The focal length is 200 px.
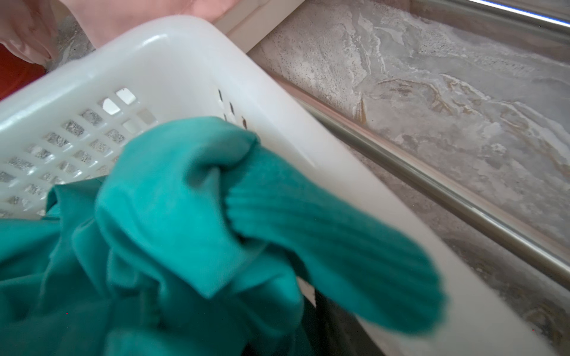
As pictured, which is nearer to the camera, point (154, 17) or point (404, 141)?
point (154, 17)

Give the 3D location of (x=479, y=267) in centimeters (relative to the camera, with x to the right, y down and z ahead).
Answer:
(12.7, 5.3, 12.3)

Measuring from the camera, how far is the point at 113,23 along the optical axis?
0.112m

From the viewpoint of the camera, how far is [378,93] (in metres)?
0.176

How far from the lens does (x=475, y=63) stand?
0.556 feet

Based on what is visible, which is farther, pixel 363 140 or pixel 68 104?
pixel 363 140

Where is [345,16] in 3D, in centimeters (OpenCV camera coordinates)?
(7.8, -16.0, 21.4)

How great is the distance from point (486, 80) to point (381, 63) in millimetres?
81

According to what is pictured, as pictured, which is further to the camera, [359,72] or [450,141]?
[359,72]

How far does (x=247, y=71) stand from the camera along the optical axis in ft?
0.279

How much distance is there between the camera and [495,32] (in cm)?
17.5

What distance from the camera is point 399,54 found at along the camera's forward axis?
0.185 metres

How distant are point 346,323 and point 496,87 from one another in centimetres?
21.6

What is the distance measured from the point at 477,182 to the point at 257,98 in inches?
6.51

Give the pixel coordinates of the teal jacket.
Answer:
(185, 200)

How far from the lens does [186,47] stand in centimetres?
10.0

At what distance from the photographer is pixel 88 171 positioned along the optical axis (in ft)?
0.415

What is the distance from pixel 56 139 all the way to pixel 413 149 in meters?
0.233
